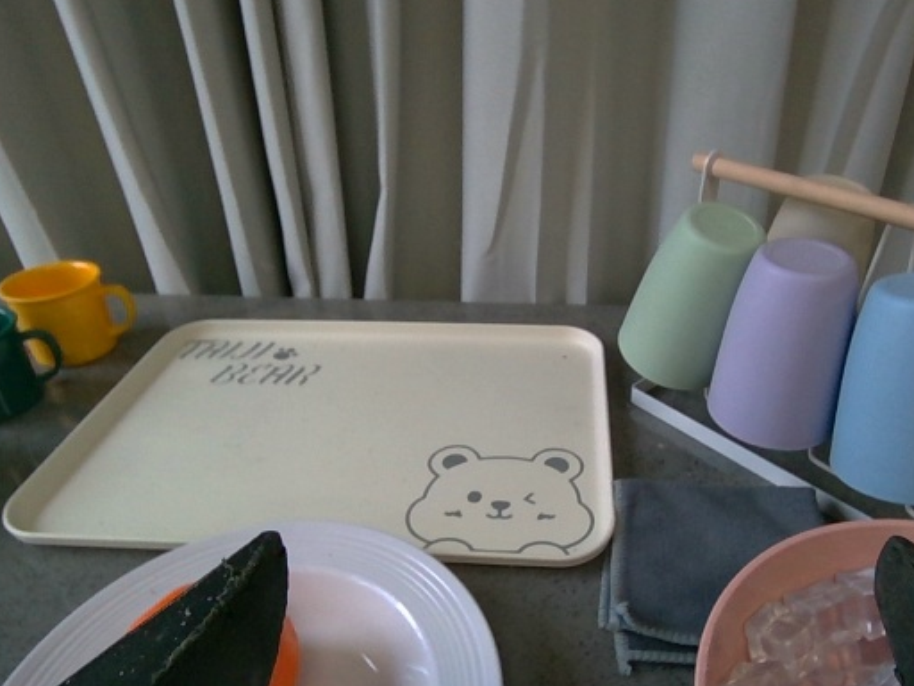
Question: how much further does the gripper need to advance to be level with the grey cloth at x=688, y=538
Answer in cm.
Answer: ~23.6 centimeters.

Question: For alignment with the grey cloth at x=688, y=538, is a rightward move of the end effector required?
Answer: Yes.

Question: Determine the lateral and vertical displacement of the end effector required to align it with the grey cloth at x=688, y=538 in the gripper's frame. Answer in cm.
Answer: 8.5 centimeters to the right, 20.4 centimeters down.

